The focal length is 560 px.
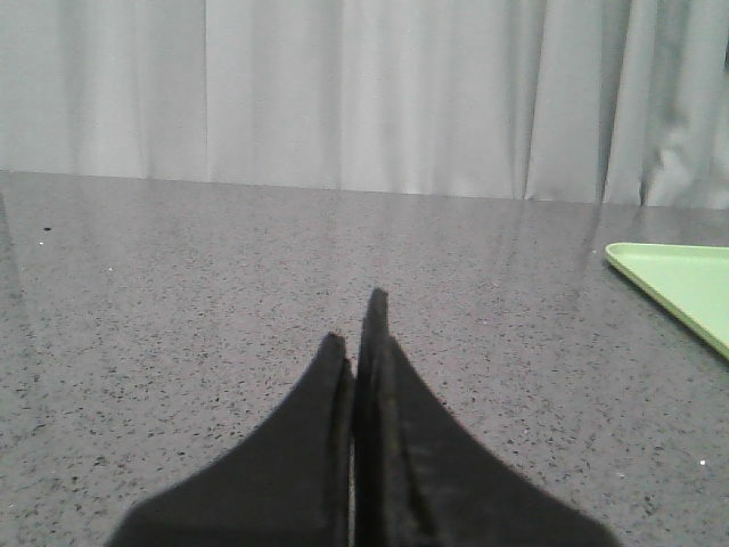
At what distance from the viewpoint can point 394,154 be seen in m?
0.780

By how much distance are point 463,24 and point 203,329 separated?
21.63 inches

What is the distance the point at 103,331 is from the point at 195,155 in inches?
18.14

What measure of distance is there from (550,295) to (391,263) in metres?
0.139

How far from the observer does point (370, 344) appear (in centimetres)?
11.5

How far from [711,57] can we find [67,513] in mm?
840

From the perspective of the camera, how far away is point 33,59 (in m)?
0.743

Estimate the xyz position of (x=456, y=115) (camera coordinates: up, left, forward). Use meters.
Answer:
(0.181, -0.124, 0.763)

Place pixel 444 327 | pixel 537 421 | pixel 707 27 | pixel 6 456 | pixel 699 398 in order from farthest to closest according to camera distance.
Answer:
pixel 707 27 > pixel 444 327 > pixel 699 398 > pixel 537 421 > pixel 6 456

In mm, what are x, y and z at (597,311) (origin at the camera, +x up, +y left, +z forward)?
(-48, -177, 429)

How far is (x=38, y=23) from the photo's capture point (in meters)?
0.729

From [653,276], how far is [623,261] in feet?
0.113

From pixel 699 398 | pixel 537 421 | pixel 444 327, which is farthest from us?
pixel 444 327

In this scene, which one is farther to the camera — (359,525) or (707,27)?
(707,27)

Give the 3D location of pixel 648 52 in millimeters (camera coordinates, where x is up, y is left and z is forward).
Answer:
(253, -367, 730)

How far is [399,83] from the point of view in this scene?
750 mm

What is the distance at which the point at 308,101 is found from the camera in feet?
2.480

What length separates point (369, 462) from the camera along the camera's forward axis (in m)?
0.087

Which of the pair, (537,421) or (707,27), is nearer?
(537,421)

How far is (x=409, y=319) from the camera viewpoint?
0.397 meters

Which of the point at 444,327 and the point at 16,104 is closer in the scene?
the point at 444,327

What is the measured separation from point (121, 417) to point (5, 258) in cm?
27.7

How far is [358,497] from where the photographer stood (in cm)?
9.0
